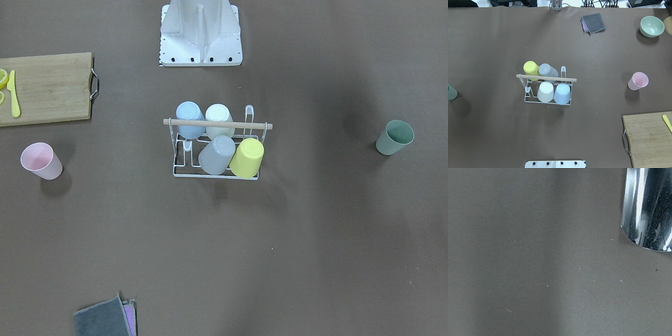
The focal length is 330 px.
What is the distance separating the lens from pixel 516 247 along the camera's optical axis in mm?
341

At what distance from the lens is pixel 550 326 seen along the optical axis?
0.341 m

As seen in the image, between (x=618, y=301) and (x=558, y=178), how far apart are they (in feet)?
0.456

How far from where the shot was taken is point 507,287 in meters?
0.344

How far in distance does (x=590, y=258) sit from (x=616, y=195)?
6.9 cm

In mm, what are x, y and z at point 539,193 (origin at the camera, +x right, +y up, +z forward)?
(-21, 59, 337)

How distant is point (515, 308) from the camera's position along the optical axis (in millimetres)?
344

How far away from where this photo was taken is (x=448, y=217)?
1.138 ft

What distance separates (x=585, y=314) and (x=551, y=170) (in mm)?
150

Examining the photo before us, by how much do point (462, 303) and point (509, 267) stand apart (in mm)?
61

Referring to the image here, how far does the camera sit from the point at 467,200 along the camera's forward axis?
1.130 feet

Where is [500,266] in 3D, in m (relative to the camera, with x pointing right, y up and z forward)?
(-0.061, -0.015, 0.344)

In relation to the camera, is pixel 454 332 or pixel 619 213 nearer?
pixel 619 213

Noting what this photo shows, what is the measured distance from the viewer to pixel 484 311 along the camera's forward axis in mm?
347

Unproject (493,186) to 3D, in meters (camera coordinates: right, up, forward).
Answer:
(-0.067, 0.067, 0.341)

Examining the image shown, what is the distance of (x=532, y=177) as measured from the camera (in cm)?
33.7

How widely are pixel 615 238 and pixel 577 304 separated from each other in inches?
3.07

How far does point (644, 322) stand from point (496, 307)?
15.3 centimetres

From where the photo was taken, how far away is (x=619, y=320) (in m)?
0.334
